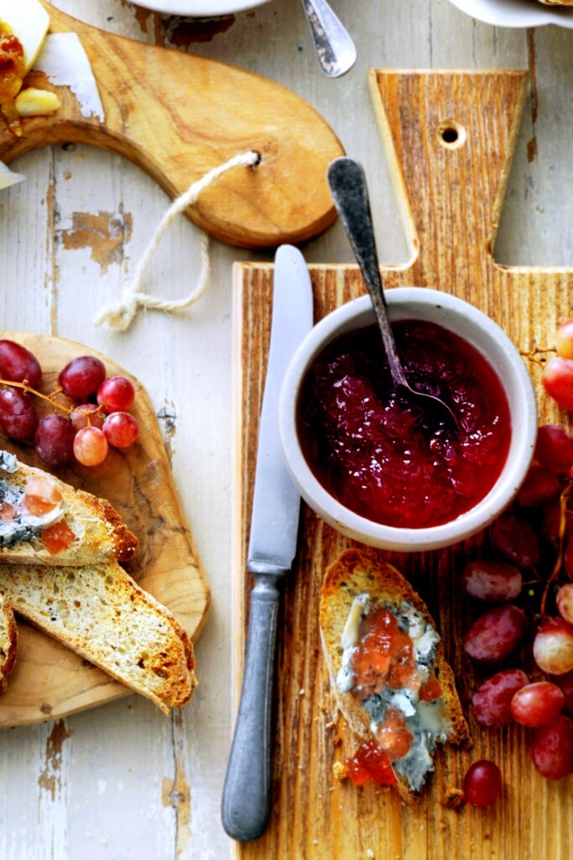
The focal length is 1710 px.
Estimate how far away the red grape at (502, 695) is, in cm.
71.5
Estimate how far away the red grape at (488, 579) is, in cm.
71.8
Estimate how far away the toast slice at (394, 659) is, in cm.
71.1
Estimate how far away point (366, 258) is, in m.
0.661
